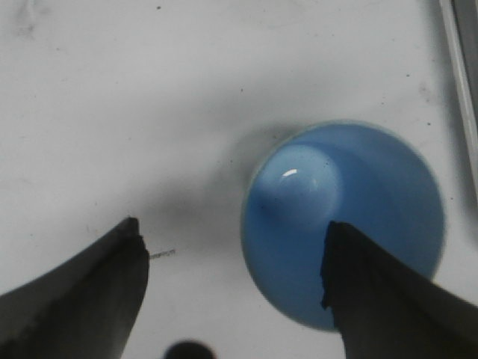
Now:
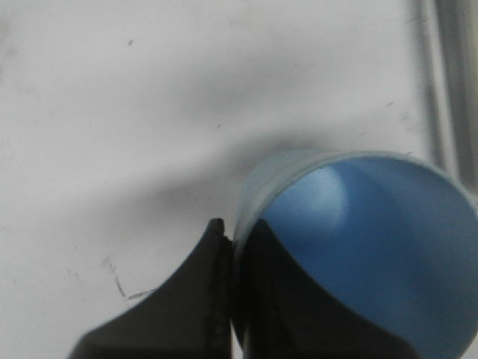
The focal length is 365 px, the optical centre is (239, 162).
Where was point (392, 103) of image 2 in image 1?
[411, 75]
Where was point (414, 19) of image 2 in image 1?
out of view
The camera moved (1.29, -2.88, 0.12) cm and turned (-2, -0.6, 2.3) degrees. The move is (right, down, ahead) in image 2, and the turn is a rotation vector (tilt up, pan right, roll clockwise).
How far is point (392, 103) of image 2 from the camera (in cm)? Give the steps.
In image 1: (411, 75)
Lens distortion: small
With the camera's turn undone = (411, 75) rotated by (2, 0.6, -2.3) degrees = (413, 54)
Shift in y = 54 - 103 = -49 px
Pixels from centre = 54 - 162 = -108 px
Depth = (focal length * move down - pixels from centre * move ahead) / shift = (365 * (-2.88) - (-108) * 0.12) / (-49) = (-1051.2 - (-12.96)) / (-49) = -1038.24 / (-49) = 21.2 cm
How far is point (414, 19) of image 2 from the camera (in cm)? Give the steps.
In image 1: out of view, so can't triangulate
Depth by eye ≈ 19.4 cm
